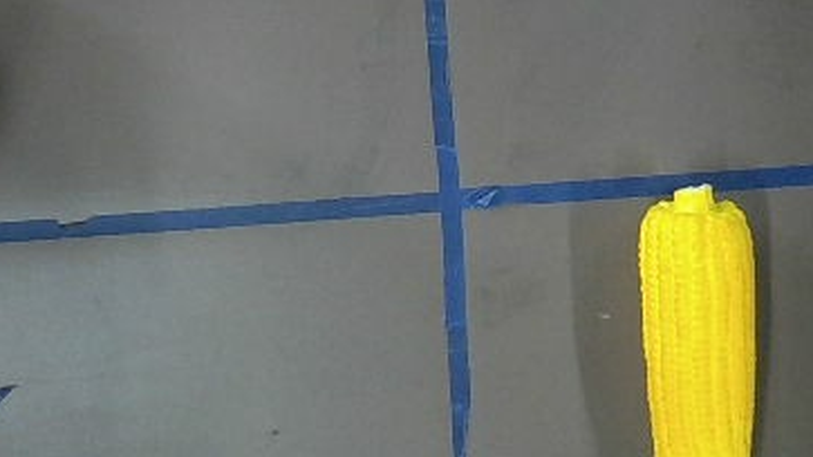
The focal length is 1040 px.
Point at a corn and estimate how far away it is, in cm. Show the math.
Location: (697, 267)
Edges: (648, 386), (753, 381)
Size in the image = √((753 - 648)² + (386 - 381)²) = 105 px
Actual size ≈ 4.6 cm
Distance from the camera = focal length · actual size / size in the image = 1040 · 4.6 / 105 = 45.6 cm
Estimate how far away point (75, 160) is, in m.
0.500
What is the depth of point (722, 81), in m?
0.496
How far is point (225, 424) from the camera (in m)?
0.511
